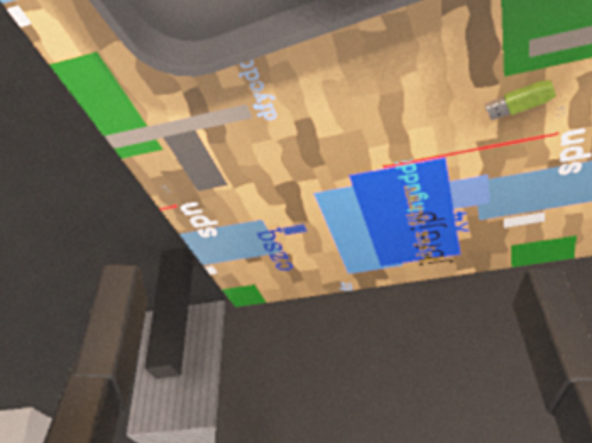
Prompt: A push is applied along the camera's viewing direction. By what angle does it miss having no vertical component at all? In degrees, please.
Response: 36°.

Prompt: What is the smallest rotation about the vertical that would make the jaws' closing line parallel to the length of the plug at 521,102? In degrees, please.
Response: 31°.

